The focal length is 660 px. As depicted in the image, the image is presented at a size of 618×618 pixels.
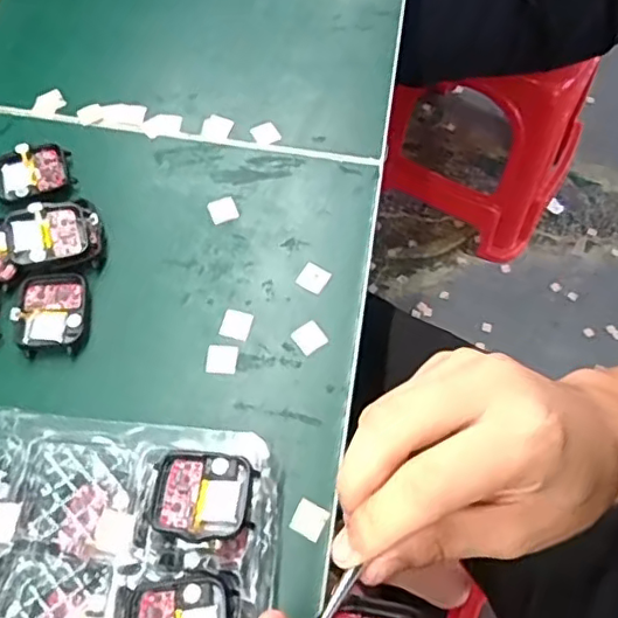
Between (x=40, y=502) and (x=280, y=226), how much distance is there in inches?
7.77

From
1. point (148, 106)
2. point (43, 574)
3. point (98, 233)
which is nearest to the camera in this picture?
point (43, 574)

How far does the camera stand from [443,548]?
25.1 centimetres

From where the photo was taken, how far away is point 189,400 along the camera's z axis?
13.99 inches

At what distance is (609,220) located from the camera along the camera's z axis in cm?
131.6

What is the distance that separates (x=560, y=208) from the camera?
1.32 metres

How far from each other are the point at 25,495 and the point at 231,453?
0.321ft

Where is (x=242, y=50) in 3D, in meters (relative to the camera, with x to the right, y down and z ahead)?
(-0.048, -0.185, 0.467)

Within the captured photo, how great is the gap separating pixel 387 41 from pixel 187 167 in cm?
17.7

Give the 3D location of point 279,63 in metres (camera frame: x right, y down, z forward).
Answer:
(-0.021, -0.173, 0.460)

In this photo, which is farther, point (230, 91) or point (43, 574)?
point (230, 91)

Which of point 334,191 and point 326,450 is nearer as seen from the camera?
point 326,450

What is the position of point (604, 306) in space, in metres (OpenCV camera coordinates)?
(0.541, -0.005, 1.214)

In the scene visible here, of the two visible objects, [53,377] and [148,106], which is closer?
[53,377]

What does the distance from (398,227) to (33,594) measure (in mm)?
1076

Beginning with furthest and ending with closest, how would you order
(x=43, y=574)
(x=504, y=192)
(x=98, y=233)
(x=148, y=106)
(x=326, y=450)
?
(x=504, y=192) > (x=148, y=106) > (x=98, y=233) > (x=326, y=450) > (x=43, y=574)

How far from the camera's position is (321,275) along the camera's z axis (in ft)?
1.27

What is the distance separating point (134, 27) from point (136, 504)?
1.089 ft

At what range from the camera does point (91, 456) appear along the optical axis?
0.32 metres

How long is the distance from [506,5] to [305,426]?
605 mm

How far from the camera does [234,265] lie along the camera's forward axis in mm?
389

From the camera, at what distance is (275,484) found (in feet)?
1.06

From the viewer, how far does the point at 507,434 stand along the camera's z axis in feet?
0.75
